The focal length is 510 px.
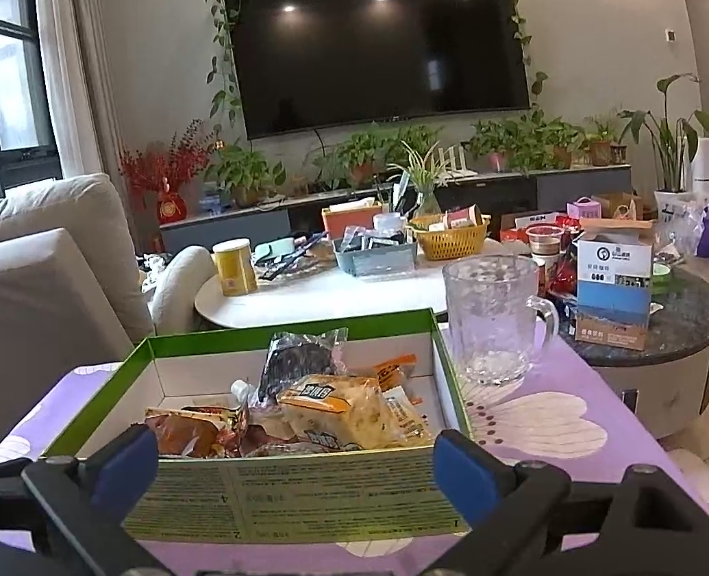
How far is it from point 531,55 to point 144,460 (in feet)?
9.809

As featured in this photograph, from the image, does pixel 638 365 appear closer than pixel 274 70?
Yes

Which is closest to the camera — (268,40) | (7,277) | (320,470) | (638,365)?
(320,470)

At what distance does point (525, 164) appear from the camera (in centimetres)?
260.0

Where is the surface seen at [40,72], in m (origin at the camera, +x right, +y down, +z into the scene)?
(-1.536, -1.118, 2.030)

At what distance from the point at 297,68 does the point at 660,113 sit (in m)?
2.261

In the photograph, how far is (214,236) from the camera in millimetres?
2520

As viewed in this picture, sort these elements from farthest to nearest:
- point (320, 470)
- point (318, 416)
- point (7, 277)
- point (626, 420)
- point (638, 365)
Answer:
point (638, 365) → point (7, 277) → point (626, 420) → point (318, 416) → point (320, 470)

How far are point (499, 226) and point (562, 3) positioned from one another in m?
1.438

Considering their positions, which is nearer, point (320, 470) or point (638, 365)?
point (320, 470)

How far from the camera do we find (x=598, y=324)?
839 millimetres

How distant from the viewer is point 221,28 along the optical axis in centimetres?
236.4

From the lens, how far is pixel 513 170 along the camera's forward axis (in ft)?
8.660

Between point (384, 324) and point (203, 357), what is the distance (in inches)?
6.77

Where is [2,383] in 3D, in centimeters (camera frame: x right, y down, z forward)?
(-63.0, 16.8, 74.5)

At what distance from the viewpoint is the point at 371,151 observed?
8.297 feet

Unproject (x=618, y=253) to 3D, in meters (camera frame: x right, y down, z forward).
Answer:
(0.449, -0.062, 0.780)

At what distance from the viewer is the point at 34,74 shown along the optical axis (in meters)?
2.004

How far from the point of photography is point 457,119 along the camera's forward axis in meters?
2.638

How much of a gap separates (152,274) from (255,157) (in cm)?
120.5

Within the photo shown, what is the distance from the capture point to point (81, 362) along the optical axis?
2.434ft

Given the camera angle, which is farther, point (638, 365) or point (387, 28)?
point (387, 28)

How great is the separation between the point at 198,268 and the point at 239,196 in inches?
57.02
